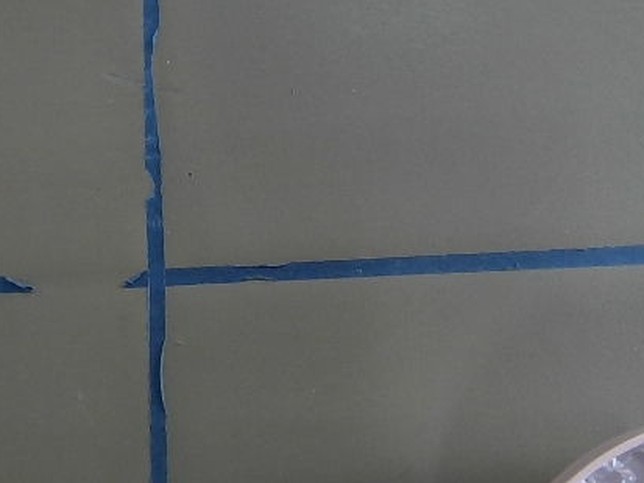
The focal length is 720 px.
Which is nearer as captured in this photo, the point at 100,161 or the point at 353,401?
the point at 353,401

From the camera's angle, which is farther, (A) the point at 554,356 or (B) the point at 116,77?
(B) the point at 116,77

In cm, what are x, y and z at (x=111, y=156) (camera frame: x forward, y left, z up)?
(41.3, 12.2, 4.9)

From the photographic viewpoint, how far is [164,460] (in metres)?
0.395

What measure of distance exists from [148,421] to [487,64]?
27.1cm

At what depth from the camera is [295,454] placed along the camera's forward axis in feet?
1.276

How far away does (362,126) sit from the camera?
40.1 centimetres

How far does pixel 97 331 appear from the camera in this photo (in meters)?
0.405

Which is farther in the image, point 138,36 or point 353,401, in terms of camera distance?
point 138,36

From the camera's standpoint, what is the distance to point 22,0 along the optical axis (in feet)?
1.401

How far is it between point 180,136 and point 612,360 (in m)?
0.263

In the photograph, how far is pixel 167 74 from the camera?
414 millimetres

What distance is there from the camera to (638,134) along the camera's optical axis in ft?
1.271

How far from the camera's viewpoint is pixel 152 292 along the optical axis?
1.325 ft

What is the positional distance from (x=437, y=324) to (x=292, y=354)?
0.080 meters

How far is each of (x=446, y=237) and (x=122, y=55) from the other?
0.214m

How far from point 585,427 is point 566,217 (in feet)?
0.360

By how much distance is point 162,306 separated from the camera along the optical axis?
40.3 centimetres

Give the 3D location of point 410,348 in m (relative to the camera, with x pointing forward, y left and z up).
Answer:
(0.388, -0.048, -0.057)

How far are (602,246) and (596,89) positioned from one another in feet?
0.276

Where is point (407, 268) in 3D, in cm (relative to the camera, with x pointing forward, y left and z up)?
(39.2, -4.6, -1.5)
